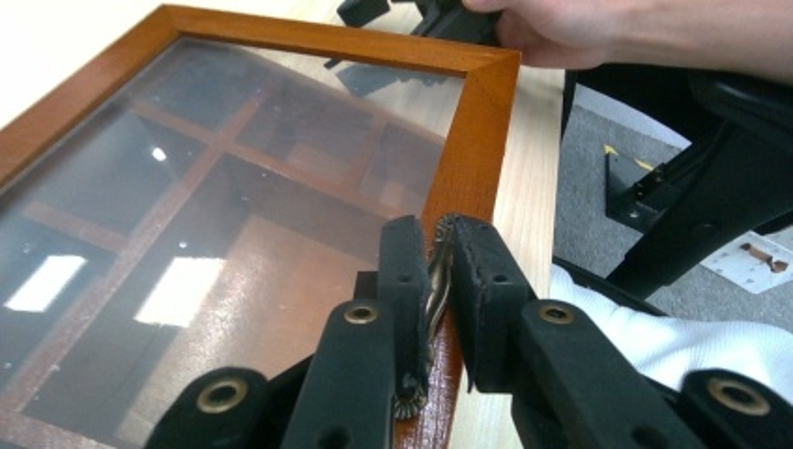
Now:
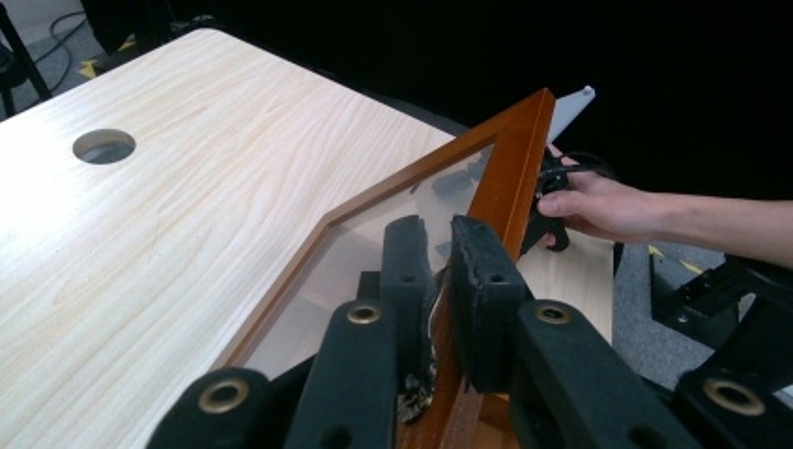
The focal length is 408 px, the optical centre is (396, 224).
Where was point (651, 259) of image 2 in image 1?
[607, 158]
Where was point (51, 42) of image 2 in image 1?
out of view
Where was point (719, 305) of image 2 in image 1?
[669, 199]
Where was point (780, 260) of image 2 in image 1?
[758, 66]
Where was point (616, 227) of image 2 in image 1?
[563, 30]
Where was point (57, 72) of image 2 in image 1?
out of view
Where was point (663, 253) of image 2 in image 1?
[618, 152]
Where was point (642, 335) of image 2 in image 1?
[595, 232]
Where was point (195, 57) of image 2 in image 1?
out of view
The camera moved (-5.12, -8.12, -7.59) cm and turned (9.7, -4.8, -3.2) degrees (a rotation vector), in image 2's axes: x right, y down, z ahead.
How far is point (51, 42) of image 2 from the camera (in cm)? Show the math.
In image 1: out of view, so can't triangulate
Depth by eye ≈ 158.4 cm
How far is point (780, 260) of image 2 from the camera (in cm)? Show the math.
In image 1: (758, 66)
Lens distortion: small
With the camera's turn undone = (758, 66) rotated by (-9.7, 4.8, 3.2) degrees = (811, 153)
Shift in y = 153 - 260 = -107 px
Pixels from centre = 153 - 224 = -71 px
Depth = (focal length * move down - pixels from centre * move ahead) / shift = (408 * (-8.12) - (-71) * (-7.59)) / (-107) = (-3312.96 - 538.89) / (-107) = -3851.85 / (-107) = 36.0 cm
